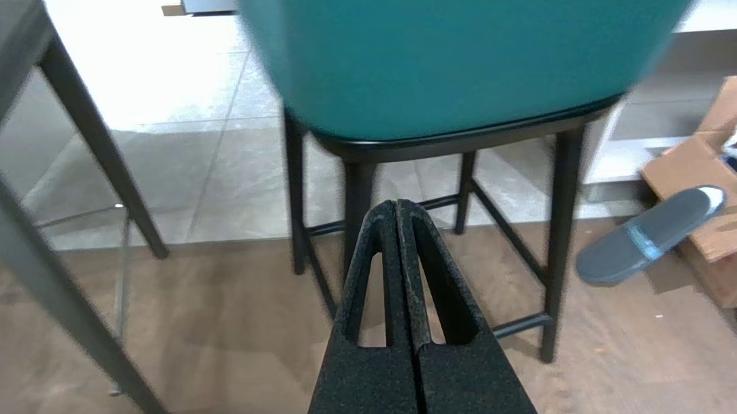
What is the 3D position of the slipper relative to the camera, given as x, y, z in millimeters with axes x right, y down, z forward? (572, 1, 871)
